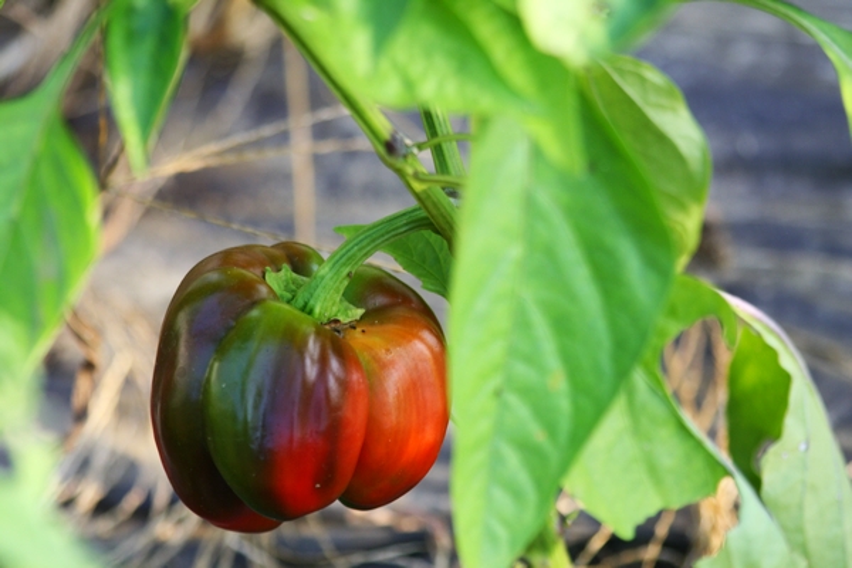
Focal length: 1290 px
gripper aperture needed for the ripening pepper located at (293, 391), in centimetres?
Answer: 8 cm
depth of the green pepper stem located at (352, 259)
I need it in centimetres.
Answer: 34 cm
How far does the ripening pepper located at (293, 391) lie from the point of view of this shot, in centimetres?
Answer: 33 cm
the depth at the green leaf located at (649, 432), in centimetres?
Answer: 36 cm
